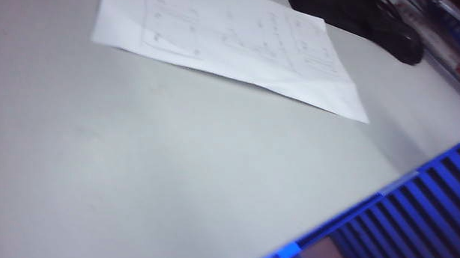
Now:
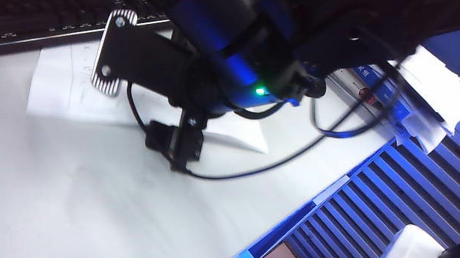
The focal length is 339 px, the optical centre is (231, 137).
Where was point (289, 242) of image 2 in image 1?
[336, 237]
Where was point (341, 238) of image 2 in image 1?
[397, 241]
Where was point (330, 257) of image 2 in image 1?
out of view
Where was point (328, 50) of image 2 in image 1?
moved
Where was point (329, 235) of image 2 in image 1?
[383, 235]
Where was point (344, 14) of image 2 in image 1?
moved
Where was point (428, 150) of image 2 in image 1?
out of view
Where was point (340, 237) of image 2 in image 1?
[396, 239]
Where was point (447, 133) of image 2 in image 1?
out of view
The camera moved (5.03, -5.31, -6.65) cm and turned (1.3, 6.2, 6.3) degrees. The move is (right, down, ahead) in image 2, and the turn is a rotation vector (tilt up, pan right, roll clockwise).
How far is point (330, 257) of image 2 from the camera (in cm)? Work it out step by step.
In image 1: out of view, so can't triangulate
Depth ≈ 117.3 cm
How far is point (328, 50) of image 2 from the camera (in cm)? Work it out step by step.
In image 1: it moved, so can't triangulate
Depth ≈ 22.4 cm
